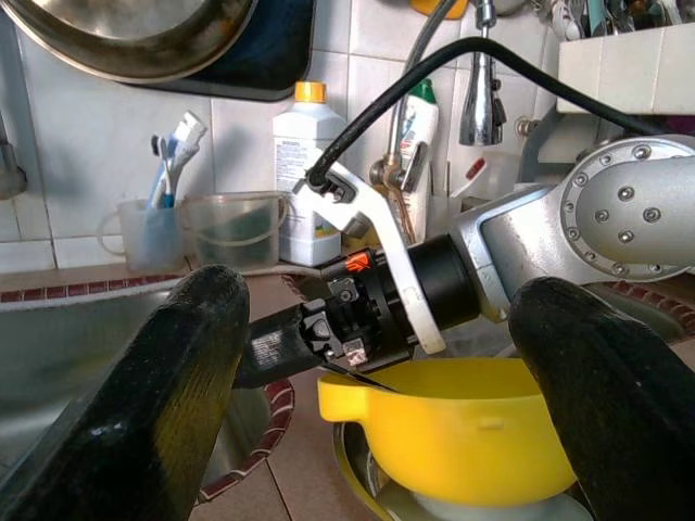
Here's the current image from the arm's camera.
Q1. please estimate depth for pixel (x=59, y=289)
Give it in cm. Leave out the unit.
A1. 47.8

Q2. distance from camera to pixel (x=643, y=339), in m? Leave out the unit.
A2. 0.068

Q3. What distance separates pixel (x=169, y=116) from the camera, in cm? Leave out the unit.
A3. 54.4

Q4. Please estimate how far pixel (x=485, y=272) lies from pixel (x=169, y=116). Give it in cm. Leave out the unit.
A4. 48.2

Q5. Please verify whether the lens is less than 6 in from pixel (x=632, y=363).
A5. Yes

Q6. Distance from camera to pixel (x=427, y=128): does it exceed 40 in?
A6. No

